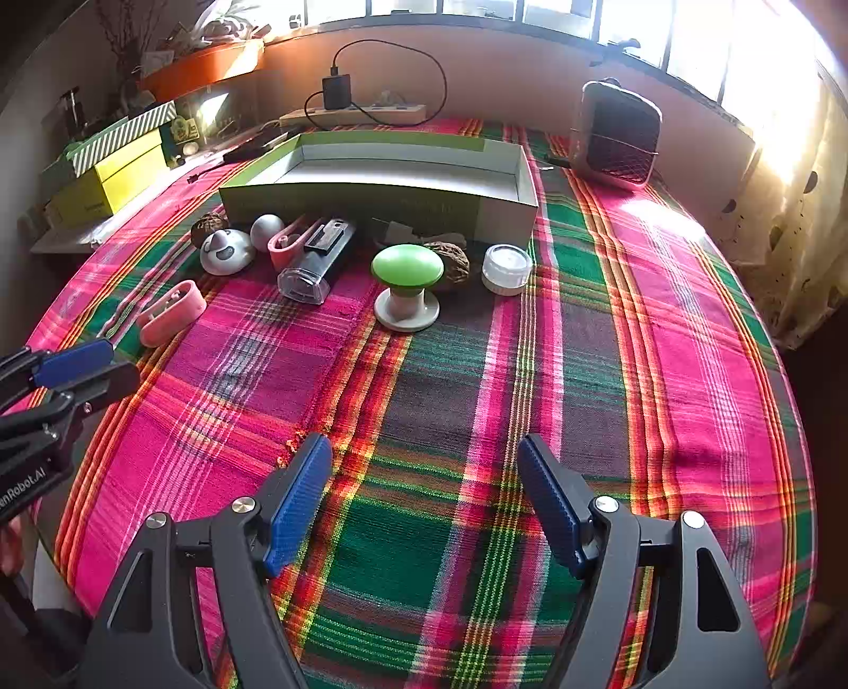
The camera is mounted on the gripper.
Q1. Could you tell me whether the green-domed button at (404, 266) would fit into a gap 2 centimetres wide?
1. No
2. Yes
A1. 1

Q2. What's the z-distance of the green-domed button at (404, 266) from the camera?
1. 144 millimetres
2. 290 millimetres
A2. 1

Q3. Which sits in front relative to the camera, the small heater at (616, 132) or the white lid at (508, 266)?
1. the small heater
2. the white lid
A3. 2

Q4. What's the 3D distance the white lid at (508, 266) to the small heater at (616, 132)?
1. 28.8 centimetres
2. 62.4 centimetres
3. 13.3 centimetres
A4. 1

